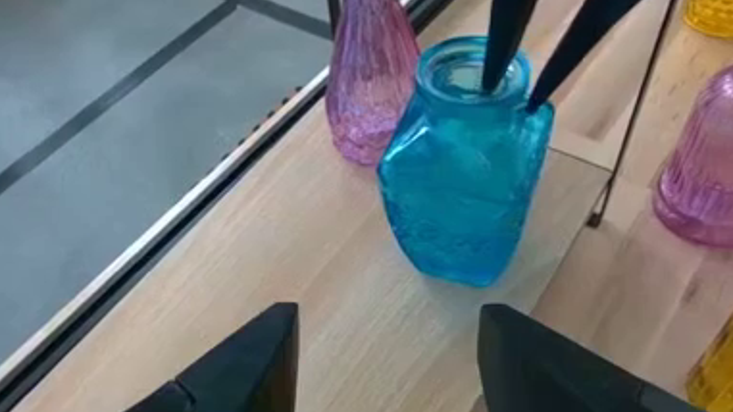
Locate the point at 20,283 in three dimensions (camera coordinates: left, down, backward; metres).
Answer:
(0.848, 0.190, -1.478)

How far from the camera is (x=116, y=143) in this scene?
1764mm

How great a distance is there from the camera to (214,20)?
2.110 meters

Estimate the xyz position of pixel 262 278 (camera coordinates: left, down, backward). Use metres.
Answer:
(0.060, 0.041, -0.353)

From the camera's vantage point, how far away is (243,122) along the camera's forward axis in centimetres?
177.4

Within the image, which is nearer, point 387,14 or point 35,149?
point 387,14

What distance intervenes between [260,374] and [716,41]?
0.547 metres

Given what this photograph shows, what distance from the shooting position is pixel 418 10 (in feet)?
1.821

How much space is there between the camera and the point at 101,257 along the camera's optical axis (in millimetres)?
1512

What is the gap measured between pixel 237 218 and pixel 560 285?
202 mm

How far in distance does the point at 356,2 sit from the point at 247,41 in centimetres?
177.9

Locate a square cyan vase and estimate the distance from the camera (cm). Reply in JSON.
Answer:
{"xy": [468, 160], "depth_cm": 25.7}

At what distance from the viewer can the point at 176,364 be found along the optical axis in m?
0.323

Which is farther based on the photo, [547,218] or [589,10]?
[547,218]

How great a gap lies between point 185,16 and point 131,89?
38.8cm

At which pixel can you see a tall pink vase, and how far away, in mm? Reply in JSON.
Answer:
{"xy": [368, 35], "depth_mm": 342}

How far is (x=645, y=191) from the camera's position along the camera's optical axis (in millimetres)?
422

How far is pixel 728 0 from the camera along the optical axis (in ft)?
1.607

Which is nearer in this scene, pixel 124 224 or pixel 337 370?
pixel 337 370
